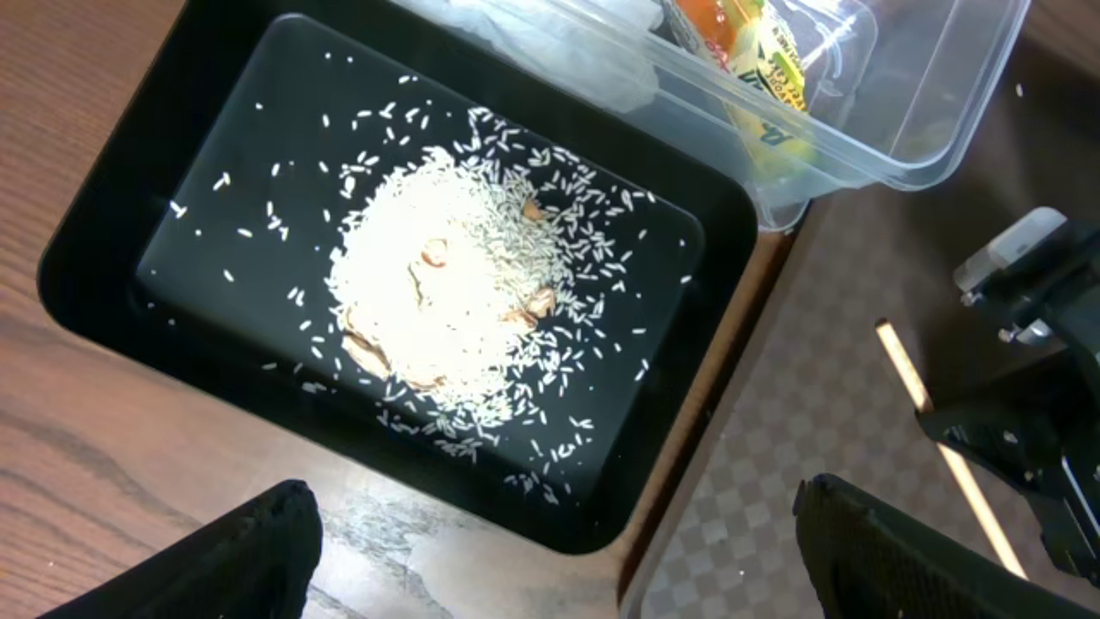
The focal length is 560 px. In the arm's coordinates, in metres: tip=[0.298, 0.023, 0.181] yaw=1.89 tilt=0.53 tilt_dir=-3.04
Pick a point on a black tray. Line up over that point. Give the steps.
Black tray: pixel (103, 224)
Going straight down, the gripper lands at: (504, 397)
Offset right in the image: about -0.178 m
Offset up in the image: about 0.078 m
Image right, in the arm's axes = (cos(yaw), sin(yaw)) = (cos(1.89), sin(1.89)) = (-0.314, 0.949)
Image up, in the arm's axes = (-sin(yaw), cos(yaw)) = (-0.949, -0.314)
Move = offset right * image right + offset up * image up = -0.178 * (-0.314, 0.949) + 0.078 * (-0.949, -0.314) = (-0.018, -0.193) m
New position = tip + move = (0.298, 0.023) + (-0.018, -0.193) = (0.280, -0.170) m
Distance to move = sqrt((-0.018)^2 + (-0.193)^2) = 0.194 m
Lined up before the move (within 0.02 m)? 0.194 >= 0.02, so no
